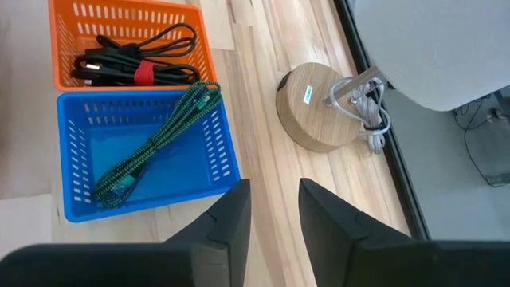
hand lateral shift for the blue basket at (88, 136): 0.18 metres left
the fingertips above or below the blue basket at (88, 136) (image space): below
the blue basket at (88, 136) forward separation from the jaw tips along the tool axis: 0.16 metres
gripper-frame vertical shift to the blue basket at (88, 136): 0.03 metres down
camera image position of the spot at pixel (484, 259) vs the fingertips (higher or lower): lower
